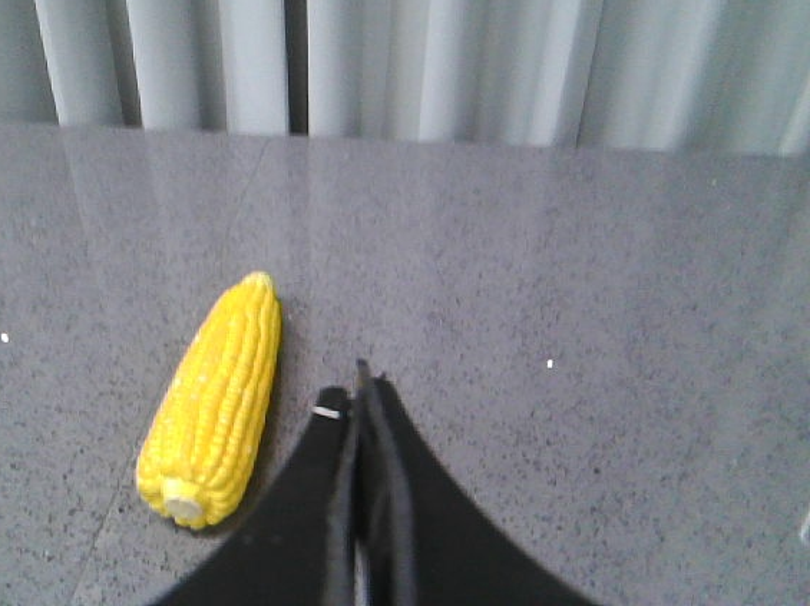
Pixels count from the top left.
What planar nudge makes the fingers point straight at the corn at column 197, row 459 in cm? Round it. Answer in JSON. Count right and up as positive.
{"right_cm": -7, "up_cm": -13}
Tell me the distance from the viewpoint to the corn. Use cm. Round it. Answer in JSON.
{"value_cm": 31}
